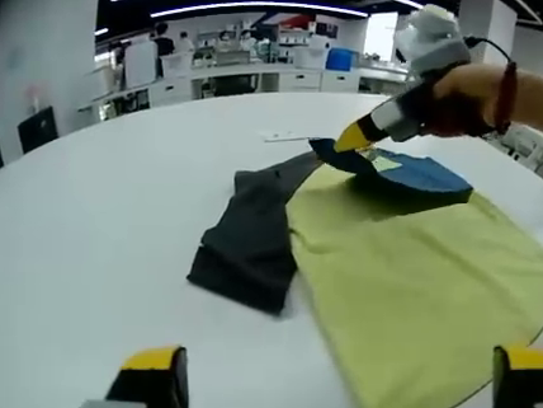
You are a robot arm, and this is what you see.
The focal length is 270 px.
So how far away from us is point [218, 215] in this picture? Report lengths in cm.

34.5 centimetres

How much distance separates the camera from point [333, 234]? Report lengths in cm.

29.8 centimetres

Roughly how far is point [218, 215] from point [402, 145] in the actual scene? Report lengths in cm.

45.7 centimetres

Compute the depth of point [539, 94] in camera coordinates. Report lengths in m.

0.127 metres

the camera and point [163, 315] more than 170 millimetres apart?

yep

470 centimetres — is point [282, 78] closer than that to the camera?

yep

